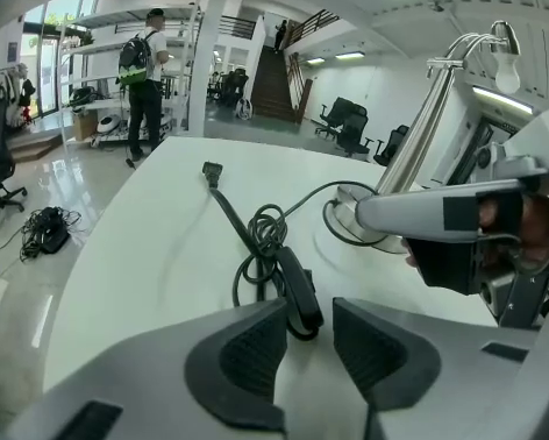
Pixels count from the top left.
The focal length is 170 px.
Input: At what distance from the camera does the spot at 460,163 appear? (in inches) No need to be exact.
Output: It's roughly 118 inches from the lens.
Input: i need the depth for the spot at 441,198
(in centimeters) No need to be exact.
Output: The depth is 7 centimeters.
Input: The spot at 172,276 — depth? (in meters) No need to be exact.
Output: Looks like 0.13 meters.
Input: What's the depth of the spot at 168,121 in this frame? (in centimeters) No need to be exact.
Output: Somewhere near 215 centimeters.
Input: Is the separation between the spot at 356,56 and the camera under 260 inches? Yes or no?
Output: yes
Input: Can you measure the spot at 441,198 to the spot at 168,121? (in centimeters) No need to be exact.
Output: The distance is about 294 centimeters.
